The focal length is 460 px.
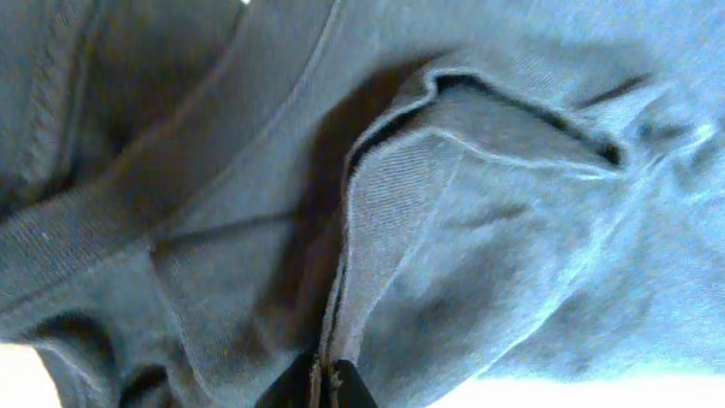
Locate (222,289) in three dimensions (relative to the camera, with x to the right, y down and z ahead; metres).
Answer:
(-0.036, 0.022, 0.115)

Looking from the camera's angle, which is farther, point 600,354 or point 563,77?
point 600,354

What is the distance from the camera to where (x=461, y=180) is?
12.4 cm

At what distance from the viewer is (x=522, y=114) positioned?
0.122 meters

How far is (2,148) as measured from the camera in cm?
9.3

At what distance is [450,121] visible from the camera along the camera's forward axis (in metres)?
0.113

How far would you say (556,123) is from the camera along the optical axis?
0.125m

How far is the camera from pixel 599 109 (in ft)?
0.405

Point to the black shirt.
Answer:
[481, 214]

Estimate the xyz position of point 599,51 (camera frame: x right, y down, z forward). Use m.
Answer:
(0.060, -0.039, 0.122)

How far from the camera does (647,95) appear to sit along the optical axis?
126 millimetres

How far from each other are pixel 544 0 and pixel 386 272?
0.077 m

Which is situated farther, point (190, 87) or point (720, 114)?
point (720, 114)

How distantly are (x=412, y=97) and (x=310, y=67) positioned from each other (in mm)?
25

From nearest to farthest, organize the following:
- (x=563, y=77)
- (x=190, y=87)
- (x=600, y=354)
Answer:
1. (x=190, y=87)
2. (x=563, y=77)
3. (x=600, y=354)

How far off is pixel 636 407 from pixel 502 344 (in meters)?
0.071

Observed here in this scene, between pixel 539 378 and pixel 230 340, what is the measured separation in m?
0.102

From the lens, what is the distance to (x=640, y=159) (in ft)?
0.431
